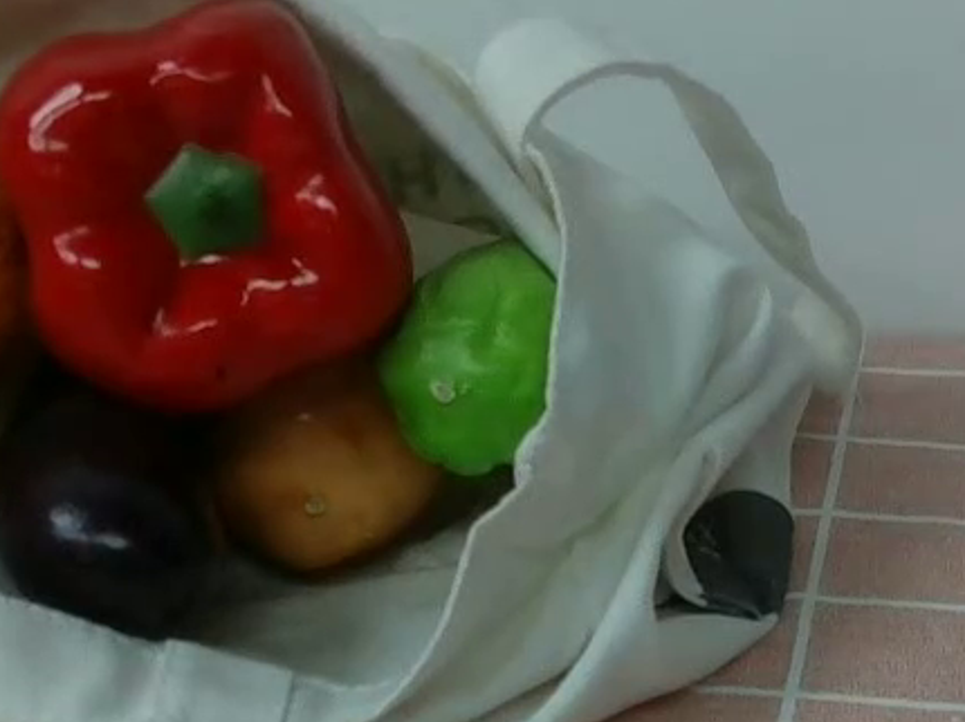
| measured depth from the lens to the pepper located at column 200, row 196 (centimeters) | 40 |
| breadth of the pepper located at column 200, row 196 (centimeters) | 7 |
